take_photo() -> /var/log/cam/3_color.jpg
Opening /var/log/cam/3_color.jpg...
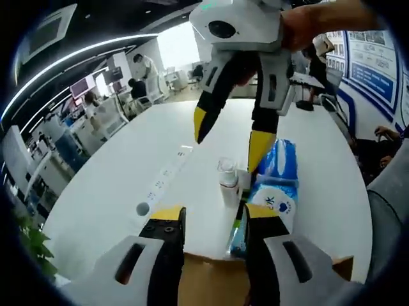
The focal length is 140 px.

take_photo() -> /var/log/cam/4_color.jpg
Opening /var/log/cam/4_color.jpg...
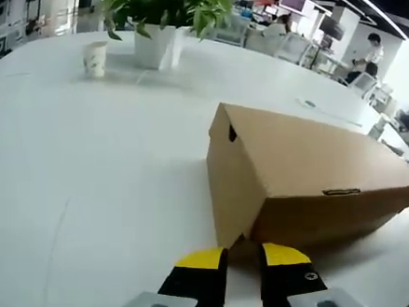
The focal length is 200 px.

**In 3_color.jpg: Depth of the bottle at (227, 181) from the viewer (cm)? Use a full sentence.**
The image puts the bottle at (227, 181) at a depth of 21.1 centimetres.

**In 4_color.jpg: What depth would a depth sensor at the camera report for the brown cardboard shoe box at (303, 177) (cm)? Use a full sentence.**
The brown cardboard shoe box at (303, 177) has a depth from the camera of 11.5 centimetres.

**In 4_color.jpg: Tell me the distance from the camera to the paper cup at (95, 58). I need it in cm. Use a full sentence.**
Seen from the camera, the paper cup at (95, 58) lies at a depth of 38.1 centimetres.

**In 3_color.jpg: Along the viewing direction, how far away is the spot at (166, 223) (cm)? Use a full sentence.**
The spot at (166, 223) lies at roughly 7.3 centimetres from the camera.

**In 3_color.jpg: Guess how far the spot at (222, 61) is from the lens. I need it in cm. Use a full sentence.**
The estimated depth of the spot at (222, 61) from the camera is 13.1 centimetres.

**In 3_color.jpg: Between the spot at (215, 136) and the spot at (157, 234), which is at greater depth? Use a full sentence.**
Comparing the spot at (215, 136) with the spot at (157, 234), the object at greater depth is the spot at (215, 136).

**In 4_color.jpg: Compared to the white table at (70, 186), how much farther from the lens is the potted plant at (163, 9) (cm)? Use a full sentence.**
With the white table at (70, 186) set to zero depth, the potted plant at (163, 9) sits at 15.8 centimetres.

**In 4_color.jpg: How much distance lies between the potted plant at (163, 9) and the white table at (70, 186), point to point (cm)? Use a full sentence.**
In the real scene, the potted plant at (163, 9) and the white table at (70, 186) are separated by 40.6 centimetres, point to point.

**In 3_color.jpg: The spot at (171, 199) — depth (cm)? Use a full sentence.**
Measured from the camera, the spot at (171, 199) is 30.4 centimetres away.

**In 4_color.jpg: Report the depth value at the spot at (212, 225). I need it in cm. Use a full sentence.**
The spot at (212, 225) lies at roughly 20.8 centimetres from the camera.

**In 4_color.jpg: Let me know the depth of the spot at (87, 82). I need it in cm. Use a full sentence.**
The spot at (87, 82) is at a depth of 40.1 centimetres.

